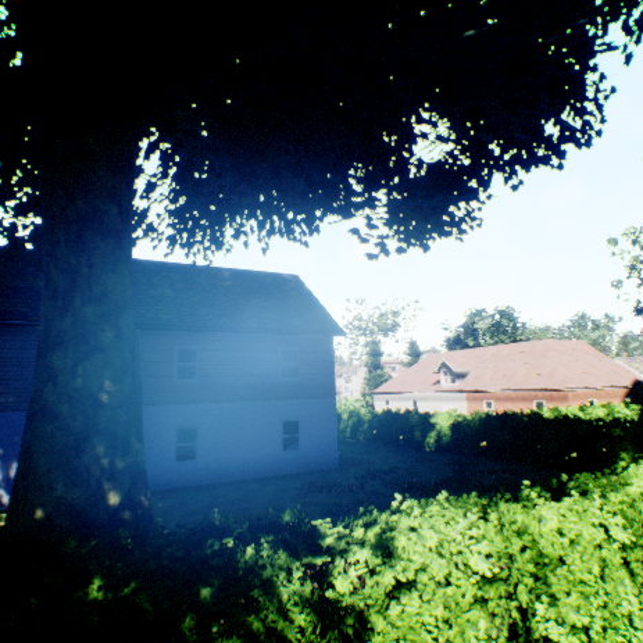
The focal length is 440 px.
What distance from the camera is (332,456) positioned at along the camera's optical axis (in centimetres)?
2242

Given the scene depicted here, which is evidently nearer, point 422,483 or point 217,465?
point 422,483

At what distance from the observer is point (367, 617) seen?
476 centimetres

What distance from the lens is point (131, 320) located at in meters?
7.95

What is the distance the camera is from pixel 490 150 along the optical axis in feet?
40.9

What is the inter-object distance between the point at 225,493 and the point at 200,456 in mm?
2696

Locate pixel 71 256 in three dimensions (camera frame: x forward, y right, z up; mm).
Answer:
(7432, -4236, 1098)

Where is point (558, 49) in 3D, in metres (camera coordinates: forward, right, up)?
(11.11, 5.77, 6.62)

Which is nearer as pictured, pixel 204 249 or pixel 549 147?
pixel 549 147

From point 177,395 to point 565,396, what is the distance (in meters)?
28.9

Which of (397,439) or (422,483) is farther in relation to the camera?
(397,439)

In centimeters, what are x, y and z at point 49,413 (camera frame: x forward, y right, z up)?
(701, -438, -148)

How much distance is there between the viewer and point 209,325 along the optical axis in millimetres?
20179

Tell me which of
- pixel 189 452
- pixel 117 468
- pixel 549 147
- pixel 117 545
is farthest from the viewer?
pixel 189 452

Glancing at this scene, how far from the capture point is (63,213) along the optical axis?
743 cm

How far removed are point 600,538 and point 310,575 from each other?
4.02 metres

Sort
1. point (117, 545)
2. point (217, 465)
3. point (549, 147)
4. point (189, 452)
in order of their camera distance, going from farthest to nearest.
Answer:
1. point (189, 452)
2. point (217, 465)
3. point (549, 147)
4. point (117, 545)

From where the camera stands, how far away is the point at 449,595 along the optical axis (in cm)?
513

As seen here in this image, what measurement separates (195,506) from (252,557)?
456 inches

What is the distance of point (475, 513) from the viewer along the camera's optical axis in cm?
660

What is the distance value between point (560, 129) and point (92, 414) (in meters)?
13.3

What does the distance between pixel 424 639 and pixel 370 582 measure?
0.82 meters

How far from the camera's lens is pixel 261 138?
12.0m
